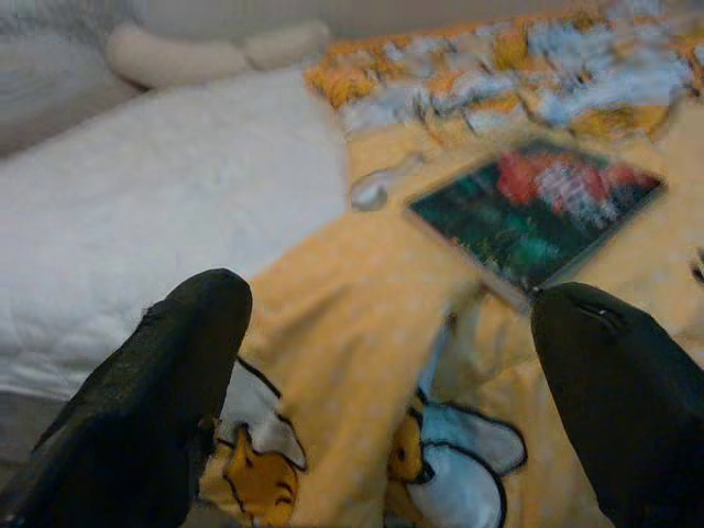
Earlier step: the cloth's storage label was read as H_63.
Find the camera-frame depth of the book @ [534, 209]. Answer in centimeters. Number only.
39.4
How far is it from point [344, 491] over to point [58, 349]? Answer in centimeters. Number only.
38.1
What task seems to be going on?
Perhaps handling the bedding or the flat item
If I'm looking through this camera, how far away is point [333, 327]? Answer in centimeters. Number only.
37.1
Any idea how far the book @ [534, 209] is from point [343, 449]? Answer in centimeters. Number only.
25.6
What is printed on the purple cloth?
The cloth is yellow, with cartoon characters.
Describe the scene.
Two dark gripper fingers reach over a bed or similar soft surface covered with a yellow cloth printed with cartoon characters. A flat, dark green rectangular item with red and white on it, which looks like a book, lies on the cloth. A white quilted covering is on the left, with a pale rolled or cushion-like shape behind it.
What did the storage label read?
The storage label read H_63.
